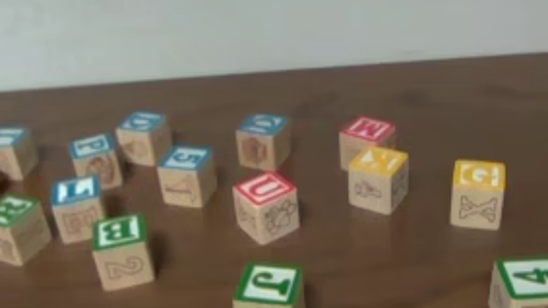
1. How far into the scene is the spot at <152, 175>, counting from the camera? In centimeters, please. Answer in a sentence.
Seen from the camera, the spot at <152, 175> lies at a depth of 47.0 centimeters.
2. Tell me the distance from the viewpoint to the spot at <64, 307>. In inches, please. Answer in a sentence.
The range from the camera to the spot at <64, 307> is 14.0 inches.
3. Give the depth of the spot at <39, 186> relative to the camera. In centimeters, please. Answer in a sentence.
From the lens, the spot at <39, 186> is about 47.2 centimeters away.
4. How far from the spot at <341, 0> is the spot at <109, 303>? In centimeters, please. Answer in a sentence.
Between the spot at <109, 303> and the spot at <341, 0>, the distance is 36.1 centimeters.
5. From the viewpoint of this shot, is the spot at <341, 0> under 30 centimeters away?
No
